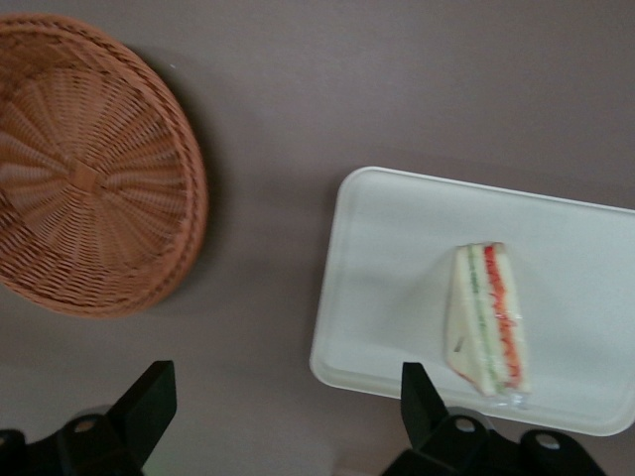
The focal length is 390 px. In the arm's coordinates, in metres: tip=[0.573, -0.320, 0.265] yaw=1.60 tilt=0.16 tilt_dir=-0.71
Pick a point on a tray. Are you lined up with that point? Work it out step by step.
Tray: at (400, 223)
Spot straight below the gripper: (332, 225)
Gap right in the picture ~ 0.071 m
Gap up in the picture ~ 0.003 m
Picture right, in the arm's axes = (cos(yaw), sin(yaw)) = (cos(1.60), sin(1.60)) = (-0.029, 1.000)
Picture up, in the arm's axes = (-sin(yaw), cos(yaw)) = (-1.000, -0.029)
Move = gap right * picture right + gap up * picture up = 0.071 * (-0.029, 1.000) + 0.003 * (-1.000, -0.029) = (-0.005, 0.071) m
Goal = tip + move = (0.573, -0.320) + (-0.005, 0.071) = (0.568, -0.249) m
Length of the move = sqrt((-0.005)**2 + 0.071**2) = 0.071 m
Lined up (within 0.02 m)? 0.071 >= 0.02, so no
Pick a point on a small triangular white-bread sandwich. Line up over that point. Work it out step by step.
Small triangular white-bread sandwich: at (486, 346)
Spot straight below the gripper: (332, 225)
Gap right in the picture ~ 0.142 m
Gap up in the picture ~ -0.085 m
Picture right, in the arm's axes = (cos(yaw), sin(yaw)) = (cos(1.60), sin(1.60)) = (-0.029, 1.000)
Picture up, in the arm's axes = (-sin(yaw), cos(yaw)) = (-1.000, -0.029)
Move = gap right * picture right + gap up * picture up = 0.142 * (-0.029, 1.000) + (-0.085) * (-1.000, -0.029) = (0.081, 0.144) m
Goal = tip + move = (0.573, -0.320) + (0.081, 0.144) = (0.654, -0.176) m
Length of the move = sqrt(0.081**2 + 0.144**2) = 0.165 m
Lined up before the move (within 0.02 m)? 0.165 >= 0.02, so no
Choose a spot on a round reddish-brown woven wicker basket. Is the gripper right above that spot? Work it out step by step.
Round reddish-brown woven wicker basket: at (104, 187)
Spot straight below the gripper: (332, 225)
Gap right in the picture ~ -0.244 m
Gap up in the picture ~ 0.040 m
Picture right, in the arm's axes = (cos(yaw), sin(yaw)) = (cos(1.60), sin(1.60)) = (-0.029, 1.000)
Picture up, in the arm's axes = (-sin(yaw), cos(yaw)) = (-1.000, -0.029)
Move = gap right * picture right + gap up * picture up = -0.244 * (-0.029, 1.000) + 0.040 * (-1.000, -0.029) = (-0.033, -0.245) m
Goal = tip + move = (0.573, -0.320) + (-0.033, -0.245) = (0.540, -0.565) m
Length of the move = sqrt((-0.033)**2 + (-0.245)**2) = 0.247 m
Lined up (within 0.02 m)? 0.247 >= 0.02, so no
